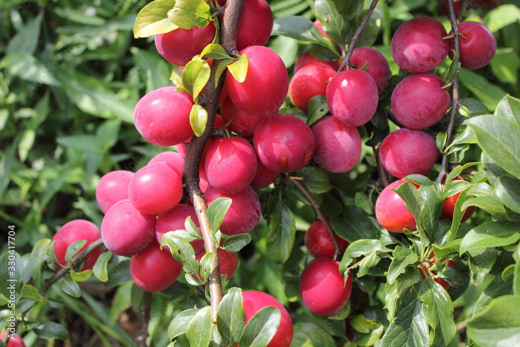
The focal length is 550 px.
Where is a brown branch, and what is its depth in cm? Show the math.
Pixel: (318, 213)
Opposite edges: (288, 174), (340, 255)
Size in pixels = √((340 − 288)² + (255 − 174)²) = 96 px
Real size ≈ 6.1 cm
Depth = focal length × real size ÷ size in pixels = 550 × 6.1 ÷ 96 = 34.9 cm
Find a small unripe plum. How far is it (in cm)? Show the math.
Pixel: (260, 82)
Opposite edges: (252, 115), (268, 48)
Size in pixels = √((268 − 252)² + (115 − 48)²) = 69 px
Real size ≈ 3.6 cm
Depth = focal length × real size ÷ size in pixels = 550 × 3.6 ÷ 69 = 28.7 cm
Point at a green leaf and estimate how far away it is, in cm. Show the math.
Pixel: (281, 233)
Opposite edges: (278, 263), (284, 203)
Size in pixels = √((284 − 278)² + (263 − 203)²) = 60 px
Real size ≈ 3.8 cm
Depth = focal length × real size ÷ size in pixels = 550 × 3.8 ÷ 60 = 34.8 cm
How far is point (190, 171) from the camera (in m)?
0.313
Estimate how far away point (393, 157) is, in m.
0.315
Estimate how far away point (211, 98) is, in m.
0.296
